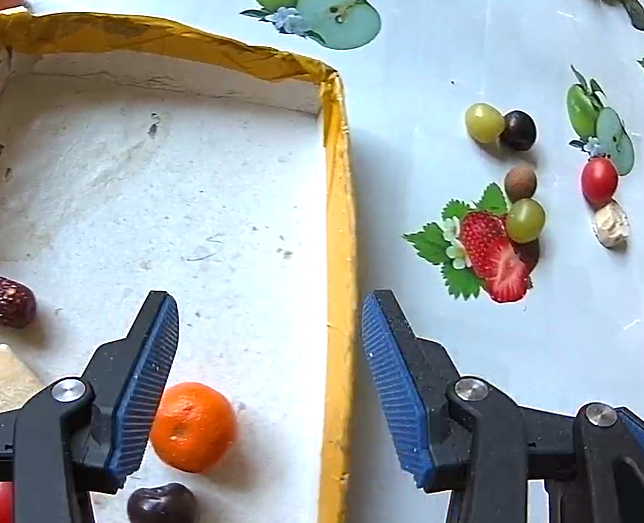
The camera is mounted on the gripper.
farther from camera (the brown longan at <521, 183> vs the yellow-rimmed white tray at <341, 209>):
brown longan
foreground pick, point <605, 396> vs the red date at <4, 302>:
red date at <4, 302>
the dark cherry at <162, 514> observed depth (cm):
14.9
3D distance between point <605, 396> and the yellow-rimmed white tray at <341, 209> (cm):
21.7
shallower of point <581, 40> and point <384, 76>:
point <384, 76>
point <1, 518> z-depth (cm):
13.0
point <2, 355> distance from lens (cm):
14.7
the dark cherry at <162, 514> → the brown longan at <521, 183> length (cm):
25.2
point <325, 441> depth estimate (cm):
17.7
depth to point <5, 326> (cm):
16.7
